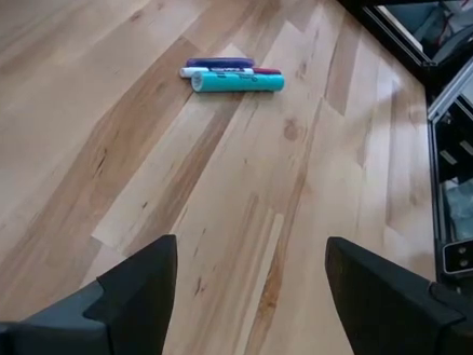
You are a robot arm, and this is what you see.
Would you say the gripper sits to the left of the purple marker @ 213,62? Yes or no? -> No
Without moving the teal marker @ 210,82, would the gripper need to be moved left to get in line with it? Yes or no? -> Yes
